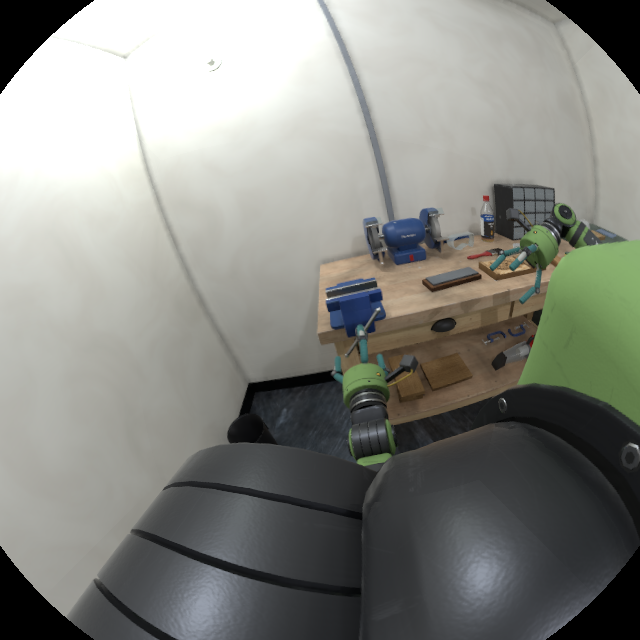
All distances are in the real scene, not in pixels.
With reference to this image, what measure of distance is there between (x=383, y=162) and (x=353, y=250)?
492 mm

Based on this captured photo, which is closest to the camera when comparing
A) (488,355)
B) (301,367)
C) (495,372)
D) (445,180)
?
(445,180)

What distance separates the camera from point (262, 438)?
45.05 inches

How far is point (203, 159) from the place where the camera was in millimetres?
917

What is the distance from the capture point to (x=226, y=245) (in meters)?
1.182

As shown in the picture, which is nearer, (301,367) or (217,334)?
(217,334)

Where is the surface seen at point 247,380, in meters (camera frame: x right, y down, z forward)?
(-0.566, 0.472, 1.744)

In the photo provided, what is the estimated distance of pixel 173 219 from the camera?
3.554 feet

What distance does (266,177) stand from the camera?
993 millimetres

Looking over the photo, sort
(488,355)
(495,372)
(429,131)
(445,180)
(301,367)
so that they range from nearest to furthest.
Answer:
1. (429,131)
2. (445,180)
3. (495,372)
4. (488,355)
5. (301,367)

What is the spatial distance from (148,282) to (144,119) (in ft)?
3.284

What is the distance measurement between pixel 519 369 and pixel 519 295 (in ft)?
2.228

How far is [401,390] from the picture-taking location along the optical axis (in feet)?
3.655

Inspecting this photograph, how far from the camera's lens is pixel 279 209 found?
3.557ft

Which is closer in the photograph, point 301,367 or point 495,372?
point 495,372

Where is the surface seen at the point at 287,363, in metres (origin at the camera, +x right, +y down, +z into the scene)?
(-0.229, 0.306, 1.632)

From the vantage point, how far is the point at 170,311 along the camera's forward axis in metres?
1.072

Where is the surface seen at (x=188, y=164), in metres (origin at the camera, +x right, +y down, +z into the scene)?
(-0.696, -0.823, 0.922)

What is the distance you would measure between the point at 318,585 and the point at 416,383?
1.239 m

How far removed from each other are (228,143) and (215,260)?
25.80 inches

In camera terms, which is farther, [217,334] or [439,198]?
[217,334]

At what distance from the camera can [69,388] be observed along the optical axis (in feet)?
1.433

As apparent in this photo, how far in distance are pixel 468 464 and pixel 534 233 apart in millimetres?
537
